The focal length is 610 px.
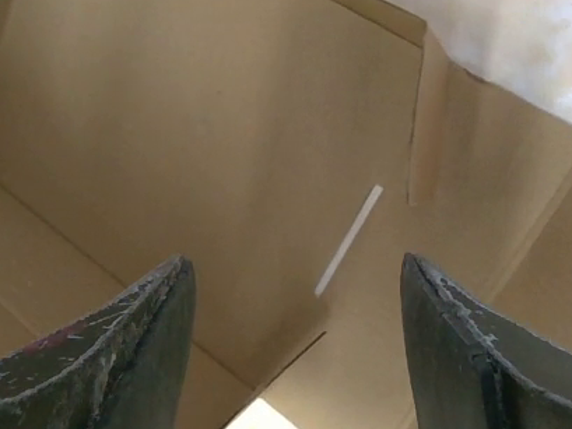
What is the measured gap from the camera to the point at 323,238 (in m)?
0.275

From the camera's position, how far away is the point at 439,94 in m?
0.240

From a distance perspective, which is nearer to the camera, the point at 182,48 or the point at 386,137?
the point at 386,137

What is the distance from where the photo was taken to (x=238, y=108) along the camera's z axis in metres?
0.285

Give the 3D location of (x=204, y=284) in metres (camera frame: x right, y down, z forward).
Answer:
(-0.040, 0.034, 0.304)

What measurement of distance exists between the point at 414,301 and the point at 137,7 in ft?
0.768

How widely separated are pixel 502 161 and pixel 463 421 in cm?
16.7

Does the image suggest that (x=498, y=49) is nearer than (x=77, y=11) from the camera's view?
Yes

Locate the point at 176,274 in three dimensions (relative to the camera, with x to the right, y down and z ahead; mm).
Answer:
(-23, 12, 129)

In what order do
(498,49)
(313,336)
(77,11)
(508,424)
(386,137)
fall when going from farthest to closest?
(77,11) > (313,336) > (386,137) > (498,49) > (508,424)

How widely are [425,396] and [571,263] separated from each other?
0.463ft

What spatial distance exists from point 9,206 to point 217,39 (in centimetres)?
15.5

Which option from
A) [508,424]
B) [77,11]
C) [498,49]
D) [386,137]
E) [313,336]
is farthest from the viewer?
[77,11]

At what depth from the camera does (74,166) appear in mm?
330

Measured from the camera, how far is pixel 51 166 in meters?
0.337

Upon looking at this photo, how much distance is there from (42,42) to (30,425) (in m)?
0.310

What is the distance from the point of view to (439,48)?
237mm

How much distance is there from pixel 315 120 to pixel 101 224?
134 mm

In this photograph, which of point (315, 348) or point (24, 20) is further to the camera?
point (24, 20)

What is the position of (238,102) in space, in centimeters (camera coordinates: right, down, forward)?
(-2.2, -5.3, 28.5)

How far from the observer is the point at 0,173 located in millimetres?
354

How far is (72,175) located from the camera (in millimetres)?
332

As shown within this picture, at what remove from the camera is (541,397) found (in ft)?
0.204
